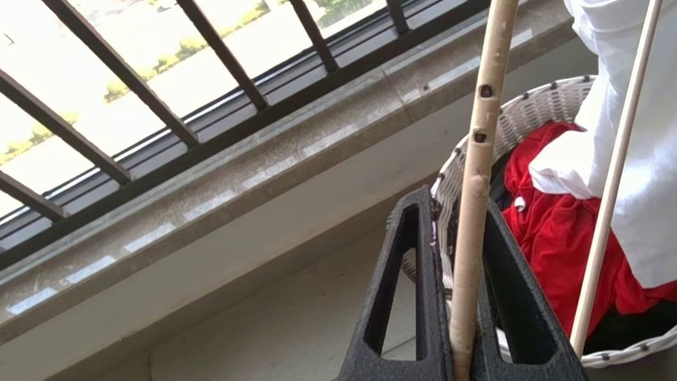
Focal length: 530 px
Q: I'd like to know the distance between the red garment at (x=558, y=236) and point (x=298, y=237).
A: 0.639 m
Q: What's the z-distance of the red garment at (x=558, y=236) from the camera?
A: 0.623 m
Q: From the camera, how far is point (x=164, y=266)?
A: 1.086 m
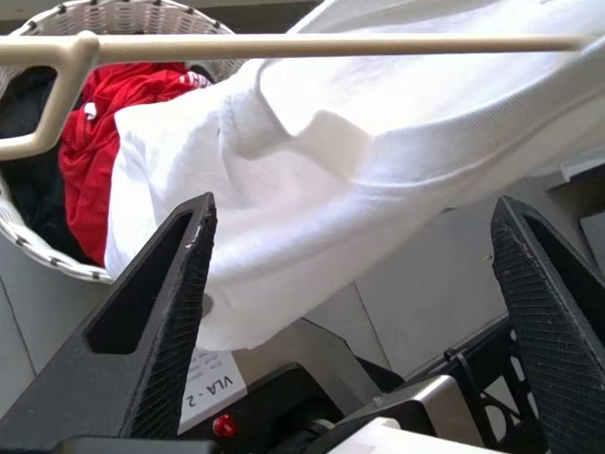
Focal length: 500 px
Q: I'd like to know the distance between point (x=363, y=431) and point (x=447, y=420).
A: 0.102 m
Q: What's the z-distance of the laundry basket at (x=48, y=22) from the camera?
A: 0.653 m
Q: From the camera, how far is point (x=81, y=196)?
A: 0.626 m
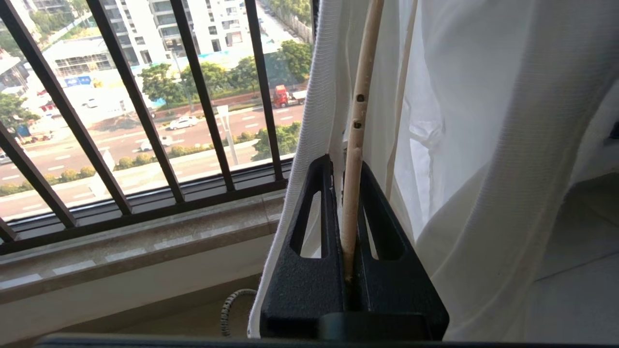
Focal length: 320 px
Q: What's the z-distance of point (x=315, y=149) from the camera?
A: 0.126 m
